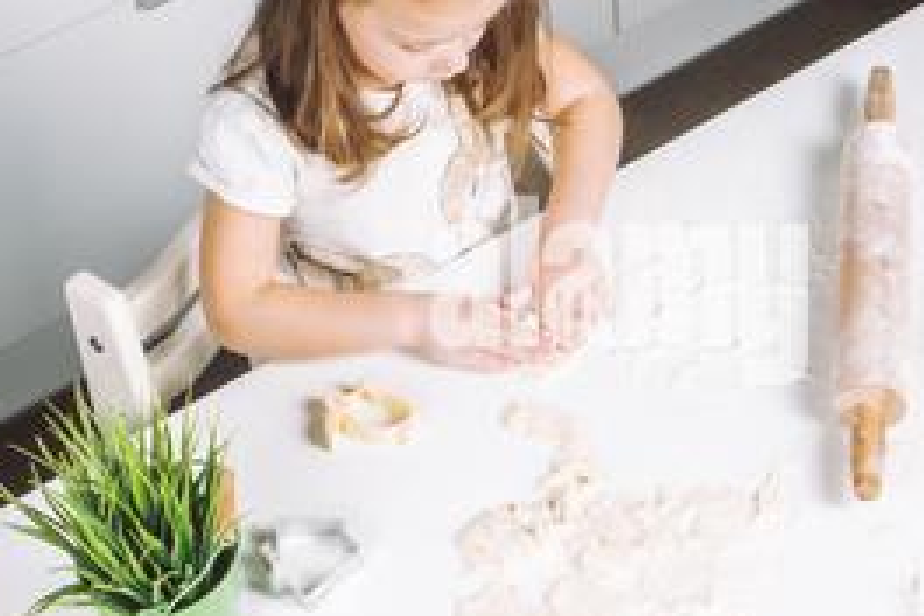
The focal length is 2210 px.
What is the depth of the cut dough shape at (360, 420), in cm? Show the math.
Edge pixels: (317, 417), (414, 408)
Physical size across the view ≈ 6.7 cm
Size in the image = √((414 − 317)² + (417 − 408)²) = 97 px
Distance from the camera = focal length × physical size ÷ size in the image = 2210 × 6.7 ÷ 97 = 152.6 cm
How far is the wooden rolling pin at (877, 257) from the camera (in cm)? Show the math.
Edge pixels: (874, 65), (871, 499)
Physical size across the view ≈ 30.7 cm
Size in the image = √((874 − 871)² + (499 − 65)²) = 434 px
Distance from the camera = focal length × physical size ÷ size in the image = 2210 × 30.7 ÷ 434 = 156.3 cm
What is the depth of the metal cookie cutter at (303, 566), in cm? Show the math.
Edge pixels: (246, 561), (358, 561)
Physical size across the view ≈ 7.3 cm
Size in the image = 358 − 246 = 112 px
Distance from the camera = focal length × physical size ÷ size in the image = 2210 × 7.3 ÷ 112 = 144.0 cm
